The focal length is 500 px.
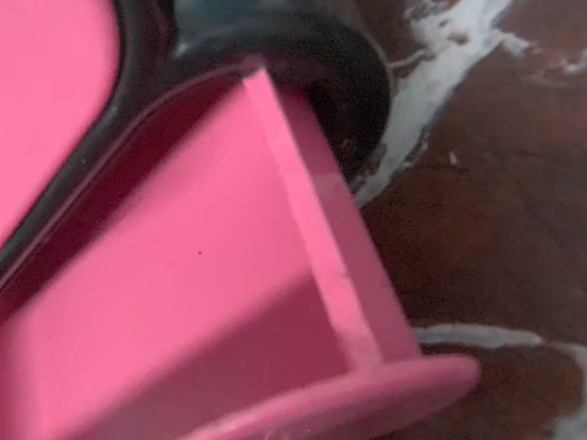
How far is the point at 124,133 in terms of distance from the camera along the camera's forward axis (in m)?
0.087

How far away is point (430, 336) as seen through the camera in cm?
10.9

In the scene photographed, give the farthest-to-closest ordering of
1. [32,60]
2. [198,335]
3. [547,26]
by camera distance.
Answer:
[198,335] → [547,26] → [32,60]

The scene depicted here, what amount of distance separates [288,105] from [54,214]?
5.3cm

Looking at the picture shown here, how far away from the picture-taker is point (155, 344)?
0.136 m

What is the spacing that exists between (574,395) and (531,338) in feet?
0.034

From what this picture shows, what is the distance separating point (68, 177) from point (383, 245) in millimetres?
71

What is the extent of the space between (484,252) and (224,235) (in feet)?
0.193

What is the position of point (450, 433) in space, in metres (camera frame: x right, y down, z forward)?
(0.029, 0.039, 0.103)

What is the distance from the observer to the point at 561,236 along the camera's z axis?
99 millimetres

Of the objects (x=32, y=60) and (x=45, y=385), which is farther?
(x=45, y=385)

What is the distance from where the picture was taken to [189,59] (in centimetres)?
7.8

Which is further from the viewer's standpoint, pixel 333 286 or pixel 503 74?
pixel 503 74

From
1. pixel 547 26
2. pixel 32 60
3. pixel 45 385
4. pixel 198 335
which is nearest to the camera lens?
pixel 32 60

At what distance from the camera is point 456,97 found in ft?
0.382

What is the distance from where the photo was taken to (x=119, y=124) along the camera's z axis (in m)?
0.084

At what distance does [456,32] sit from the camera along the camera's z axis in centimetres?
12.0

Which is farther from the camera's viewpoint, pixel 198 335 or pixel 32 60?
pixel 198 335

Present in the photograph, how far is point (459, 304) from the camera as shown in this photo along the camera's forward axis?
0.351ft

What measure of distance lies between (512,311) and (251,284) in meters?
0.054

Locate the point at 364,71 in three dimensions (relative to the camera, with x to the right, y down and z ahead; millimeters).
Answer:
(12, -25, 95)

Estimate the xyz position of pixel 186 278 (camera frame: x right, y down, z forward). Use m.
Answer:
(-0.030, 0.015, 0.132)

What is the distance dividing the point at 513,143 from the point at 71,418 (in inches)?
5.74
